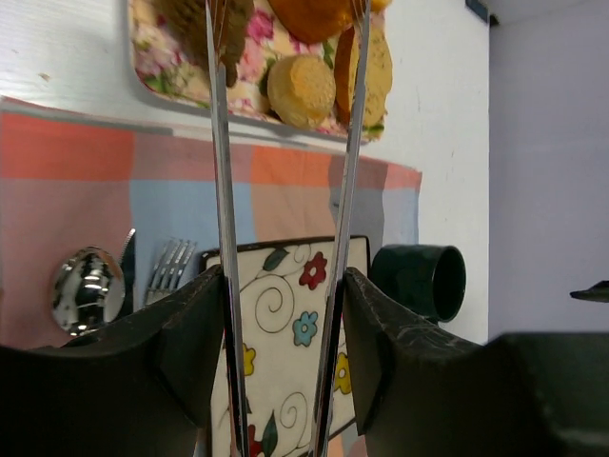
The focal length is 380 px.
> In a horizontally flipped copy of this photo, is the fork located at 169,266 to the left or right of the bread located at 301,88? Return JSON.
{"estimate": "right"}
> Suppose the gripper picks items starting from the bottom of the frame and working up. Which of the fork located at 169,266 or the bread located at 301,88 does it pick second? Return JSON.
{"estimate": "the bread"}
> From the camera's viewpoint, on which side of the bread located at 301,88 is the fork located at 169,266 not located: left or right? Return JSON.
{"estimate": "right"}
